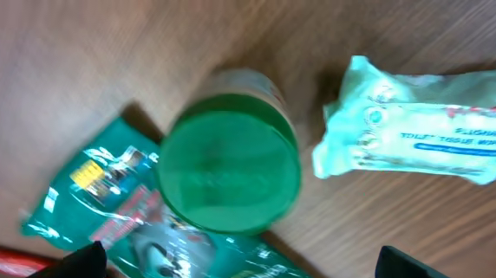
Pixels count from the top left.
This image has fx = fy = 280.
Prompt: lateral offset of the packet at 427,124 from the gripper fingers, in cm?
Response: right by 10.5

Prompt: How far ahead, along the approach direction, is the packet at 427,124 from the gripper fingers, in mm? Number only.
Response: 79

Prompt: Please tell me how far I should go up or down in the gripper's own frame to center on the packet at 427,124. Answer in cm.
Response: up by 2.2

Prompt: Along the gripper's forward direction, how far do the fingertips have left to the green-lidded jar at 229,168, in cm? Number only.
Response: 3.7

